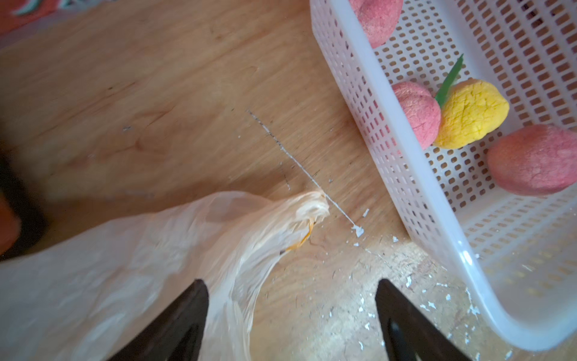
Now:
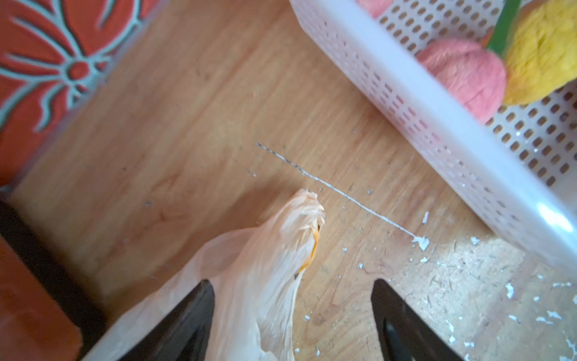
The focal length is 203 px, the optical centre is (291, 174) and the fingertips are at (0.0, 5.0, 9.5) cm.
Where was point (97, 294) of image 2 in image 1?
[41, 197]
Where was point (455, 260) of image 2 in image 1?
[378, 250]
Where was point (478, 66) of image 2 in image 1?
[425, 106]
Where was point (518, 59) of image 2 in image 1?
[451, 114]
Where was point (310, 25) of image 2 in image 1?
[321, 32]
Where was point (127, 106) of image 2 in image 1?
[131, 31]
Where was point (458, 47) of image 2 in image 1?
[417, 90]
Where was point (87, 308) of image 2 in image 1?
[28, 206]
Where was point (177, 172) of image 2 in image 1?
[165, 110]
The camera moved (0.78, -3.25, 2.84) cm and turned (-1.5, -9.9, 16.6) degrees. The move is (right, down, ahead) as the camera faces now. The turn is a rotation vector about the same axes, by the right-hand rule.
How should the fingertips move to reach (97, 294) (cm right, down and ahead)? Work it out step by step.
Same point in image 1: (41, 197)
Lens distortion: small, but non-square pixels can throw off triangulation
Depth by eye: about 19.7 cm
Right of the camera: about -19.0 cm
Down from the camera: about 10.9 cm
Offset = (right, down, depth) - fingertips = (-19.0, 10.9, 19.7) - (0.0, 5.0, 9.5) = (-19.0, 5.9, 10.2) cm
Is that point where the fingertips would close? no
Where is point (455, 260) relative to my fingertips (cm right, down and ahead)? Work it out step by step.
Same point in image 1: (378, 250)
Lens distortion: small
Without the rotation = (378, 250) rotated by (1.5, 9.9, -16.6) degrees = (442, 216)
Shift in y = 216 - 260 = -44 px
Pixels from centre = 216 - 174 = 42 px
Depth = (focal length * move down - pixels from centre * move ahead) / shift = (203 * (-3.25) - 42 * 2.84) / (-44) = (-659.75 - 119.28) / (-44) = -779.03 / (-44) = 17.7 cm
Right of the camera: about 14.3 cm
Down from the camera: about 7.0 cm
Offset = (right, down, depth) - fingertips = (14.3, 7.0, 17.7) - (0.0, 5.0, 9.5) = (14.3, 2.0, 8.2) cm
Is that point where the fingertips would close? no
